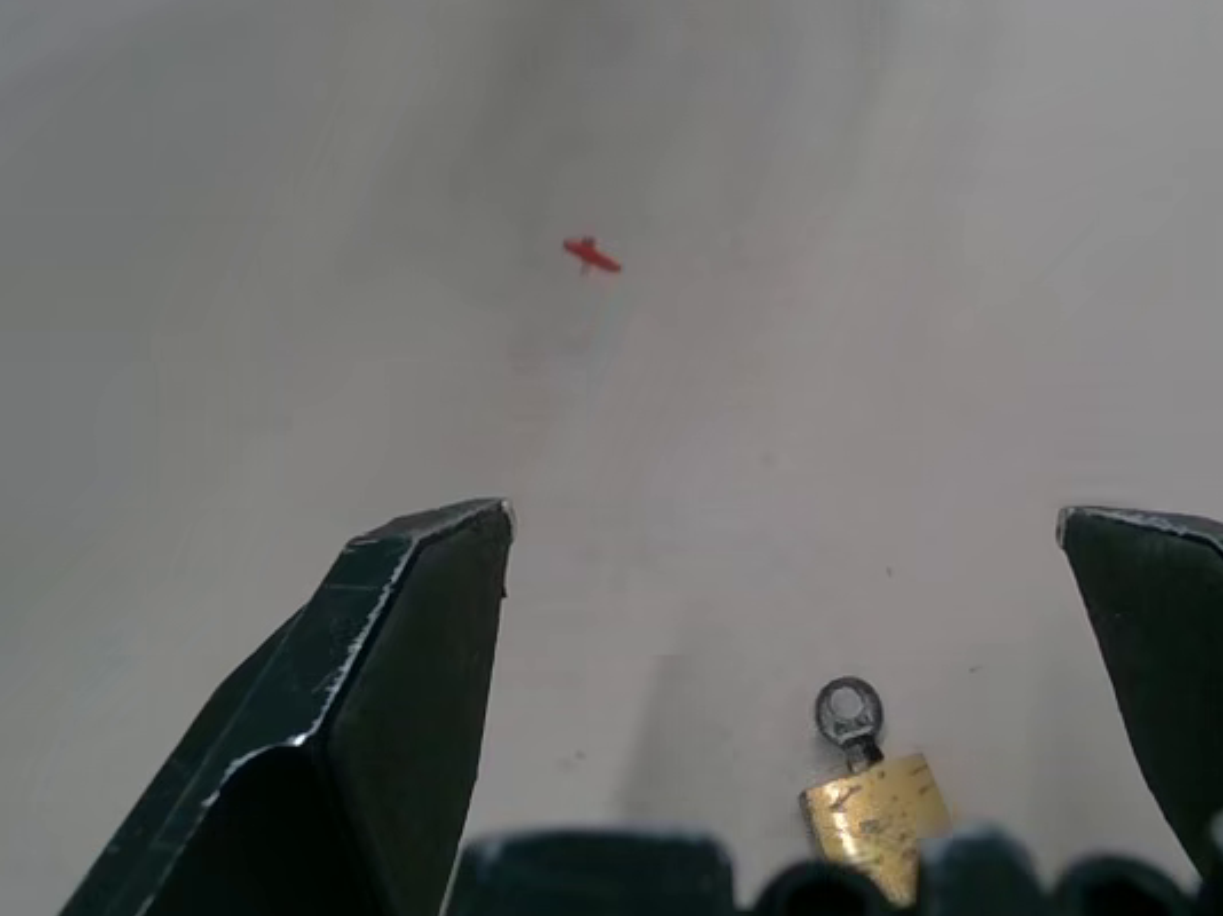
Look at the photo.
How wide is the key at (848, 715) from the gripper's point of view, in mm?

around 12 mm

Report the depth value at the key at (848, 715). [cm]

around 16.3 cm

